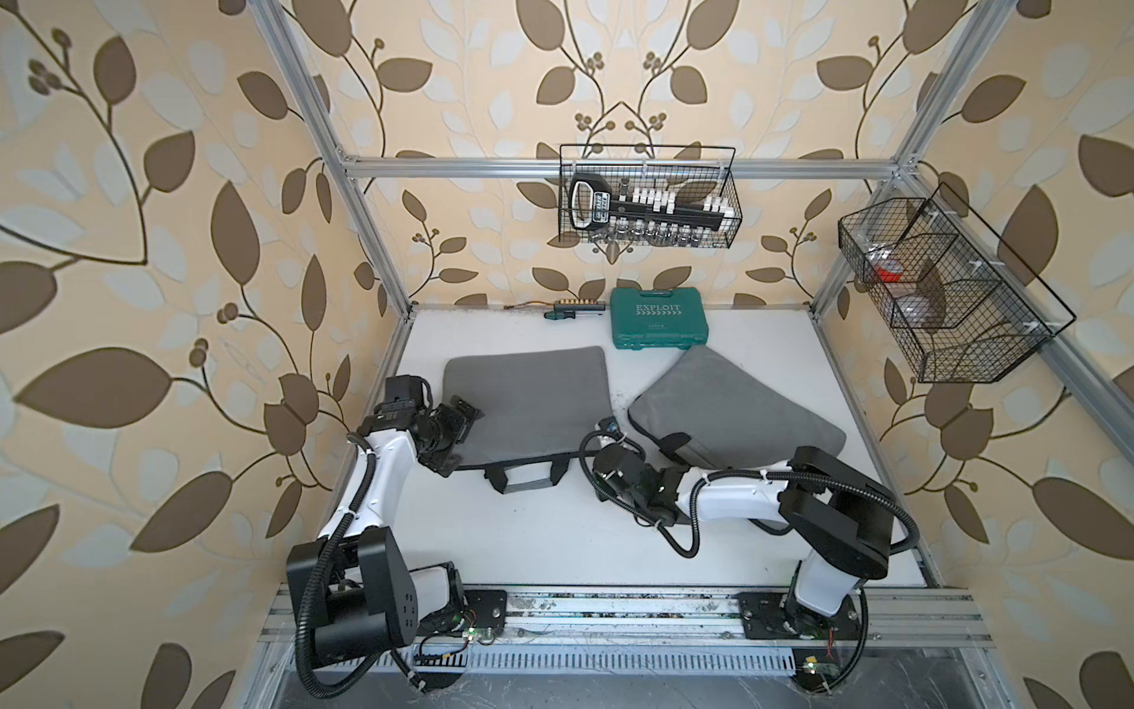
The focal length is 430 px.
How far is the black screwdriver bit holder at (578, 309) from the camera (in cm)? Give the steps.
Opposite edges: (551, 309), (606, 309)
True size: about 15.3 cm
Size in pixels = 606 - 551 = 55 px
Distance = focal length * true size / size in pixels = 430 * 15.3 / 55 = 119.6 cm
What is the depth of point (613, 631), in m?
0.748
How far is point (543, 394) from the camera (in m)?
1.011
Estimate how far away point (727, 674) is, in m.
0.705
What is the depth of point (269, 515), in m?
0.764
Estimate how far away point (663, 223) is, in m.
0.880
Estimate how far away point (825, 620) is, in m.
0.631
